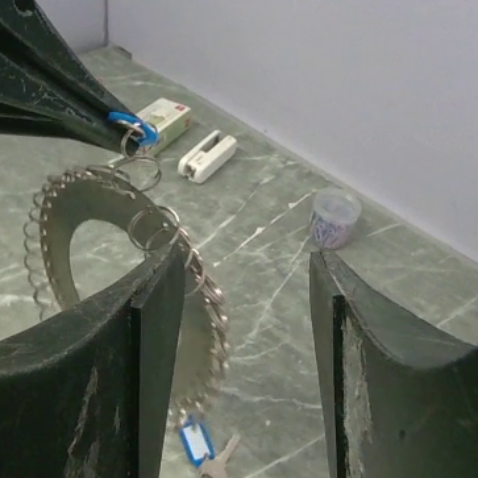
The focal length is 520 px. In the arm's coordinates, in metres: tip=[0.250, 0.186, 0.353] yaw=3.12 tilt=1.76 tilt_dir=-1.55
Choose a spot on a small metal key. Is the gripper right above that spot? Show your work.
Small metal key: at (213, 469)
Spot straight below the gripper: below the image
Gap right in the image ≈ 0.019 m
Gap up in the image ≈ 0.079 m
Image right, in the arm's axes = (cos(yaw), sin(yaw)) = (cos(3.12), sin(3.12)) = (-1.000, 0.022)
Image up, in the arm's axes = (-sin(yaw), cos(yaw)) = (-0.022, -1.000)
Move = gap right × image right + gap up × image up = 0.019 × (-1.000, 0.022) + 0.079 × (-0.022, -1.000) = (-0.021, -0.079) m
Goal = tip + move = (0.250, 0.186) + (-0.021, -0.079) = (0.229, 0.107) m
Length of the move = √((-0.021)² + (-0.079)²) = 0.082 m
Lined up (within 0.02 m)? 0.082 ≥ 0.02, so no
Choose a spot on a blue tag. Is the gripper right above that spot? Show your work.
Blue tag: at (196, 440)
Spot straight below the gripper: below the image
Gap right in the image ≈ 0.002 m
Gap up in the image ≈ 0.102 m
Image right, in the arm's axes = (cos(yaw), sin(yaw)) = (cos(3.12), sin(3.12)) = (-1.000, 0.022)
Image up, in the arm's axes = (-sin(yaw), cos(yaw)) = (-0.022, -1.000)
Move = gap right × image right + gap up × image up = 0.002 × (-1.000, 0.022) + 0.102 × (-0.022, -1.000) = (-0.004, -0.102) m
Goal = tip + move = (0.250, 0.186) + (-0.004, -0.102) = (0.246, 0.084) m
Length of the move = √((-0.004)² + (-0.102)²) = 0.102 m
Lined up (within 0.02 m)? 0.102 ≥ 0.02, so no
